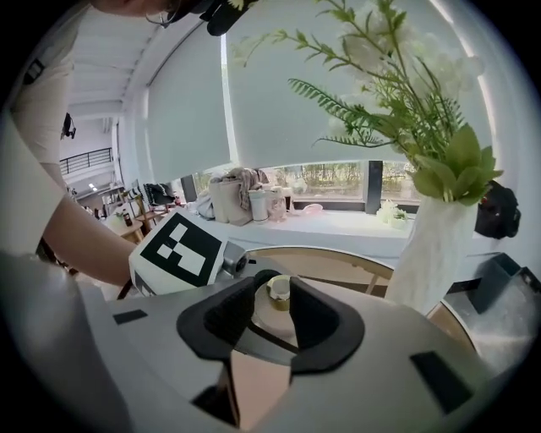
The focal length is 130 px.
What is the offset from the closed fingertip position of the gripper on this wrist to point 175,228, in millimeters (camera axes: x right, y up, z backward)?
(-79, 40, 9)

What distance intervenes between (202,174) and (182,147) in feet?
1.21

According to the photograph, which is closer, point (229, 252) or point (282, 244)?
point (229, 252)

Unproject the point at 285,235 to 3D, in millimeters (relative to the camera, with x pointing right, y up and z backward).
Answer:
(61, -99, -592)

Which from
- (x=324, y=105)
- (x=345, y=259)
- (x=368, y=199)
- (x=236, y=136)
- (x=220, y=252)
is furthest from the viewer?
(x=236, y=136)

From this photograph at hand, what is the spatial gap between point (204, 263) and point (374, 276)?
327 millimetres

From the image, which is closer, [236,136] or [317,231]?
[317,231]

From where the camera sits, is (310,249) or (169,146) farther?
(169,146)

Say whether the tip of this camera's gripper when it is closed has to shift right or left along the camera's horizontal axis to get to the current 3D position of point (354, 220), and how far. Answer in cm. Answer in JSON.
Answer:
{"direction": "right", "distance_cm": 42.0}

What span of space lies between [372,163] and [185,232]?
771 mm

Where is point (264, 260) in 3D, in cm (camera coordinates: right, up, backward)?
(-1.2, -6.6, -17.8)

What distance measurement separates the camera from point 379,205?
575mm

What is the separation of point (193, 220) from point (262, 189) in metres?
0.56

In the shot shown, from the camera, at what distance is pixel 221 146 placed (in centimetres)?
83.3

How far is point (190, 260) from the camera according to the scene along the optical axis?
0.305 ft

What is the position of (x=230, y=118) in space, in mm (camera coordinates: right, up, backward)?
(-288, 657, -737)

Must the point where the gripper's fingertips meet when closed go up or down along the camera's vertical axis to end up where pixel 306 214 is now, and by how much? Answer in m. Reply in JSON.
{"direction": "up", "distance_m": 0.053}

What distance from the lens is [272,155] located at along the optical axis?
0.71m

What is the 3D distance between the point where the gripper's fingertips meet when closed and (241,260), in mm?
34

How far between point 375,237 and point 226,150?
994 millimetres

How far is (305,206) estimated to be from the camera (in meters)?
0.81

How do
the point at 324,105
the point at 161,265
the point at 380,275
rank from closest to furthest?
the point at 161,265
the point at 380,275
the point at 324,105

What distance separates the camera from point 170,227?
0.10 meters

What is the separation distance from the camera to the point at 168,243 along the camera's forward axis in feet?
0.29

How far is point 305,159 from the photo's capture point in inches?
25.29

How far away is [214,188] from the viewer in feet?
2.31

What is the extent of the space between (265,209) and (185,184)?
1.15m
